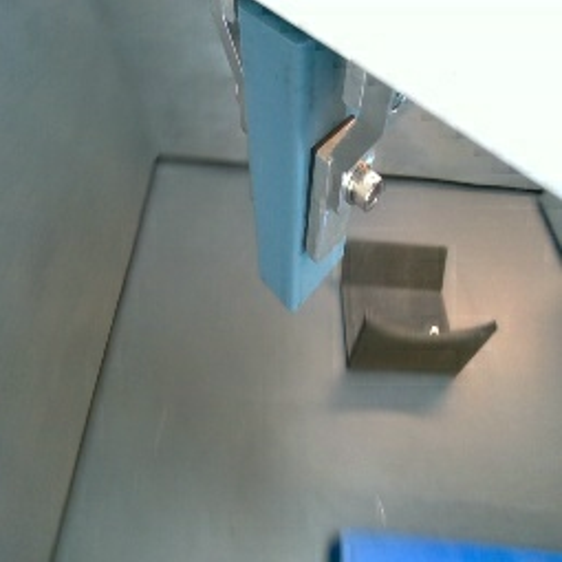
Prompt: From the camera's point of view, is the spot at 98,485 more than 140mm away?
Response: yes

Prompt: If you measured from the camera, how much farther would the spot at 208,87 be than the spot at 441,340? Reply in plain English.
Response: Roughly 136mm.

Prompt: Please tell me the depth of the spot at 27,49 as seen from the camera. Reply in plain English.
Response: Around 334mm.

Prompt: Can you tell how much farther the camera is from the spot at 437,232 than from the spot at 16,428? Reply in plain English.
Response: Around 196mm, I think.

